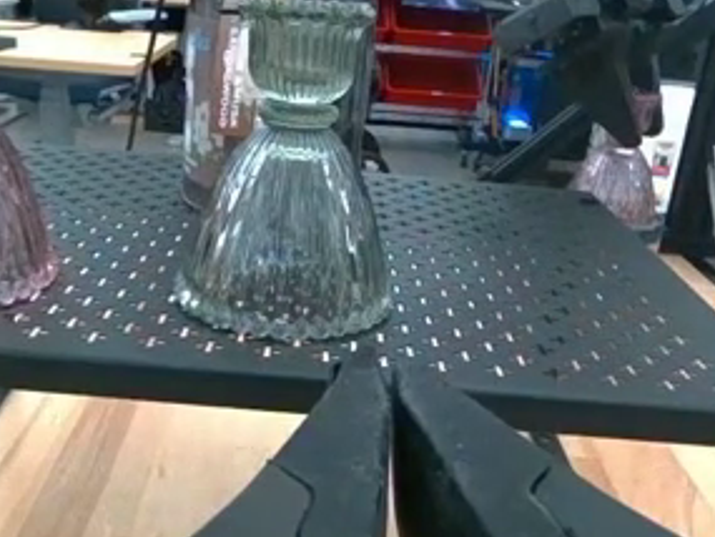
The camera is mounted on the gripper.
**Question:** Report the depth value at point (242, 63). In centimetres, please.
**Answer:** 27.8 cm.

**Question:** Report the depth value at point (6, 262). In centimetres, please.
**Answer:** 22.6 cm.

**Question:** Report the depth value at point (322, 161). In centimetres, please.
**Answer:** 23.4 cm.

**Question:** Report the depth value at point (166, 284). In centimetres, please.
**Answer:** 25.4 cm.

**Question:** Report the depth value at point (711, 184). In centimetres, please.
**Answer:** 73.6 cm.

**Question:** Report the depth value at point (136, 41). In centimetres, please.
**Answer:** 223.8 cm.

